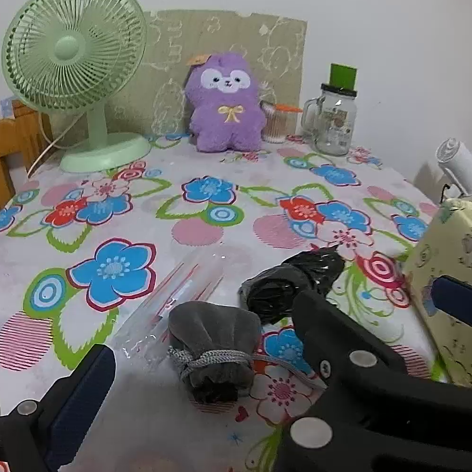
the grey drawstring pouch near (215, 348) width:
4.8 cm
3D dist the flowered tablecloth near (107, 230) to the green fan near (73, 55):
24.9 cm
the flowered tablecloth near (107, 230) camera distance:
30.1 cm
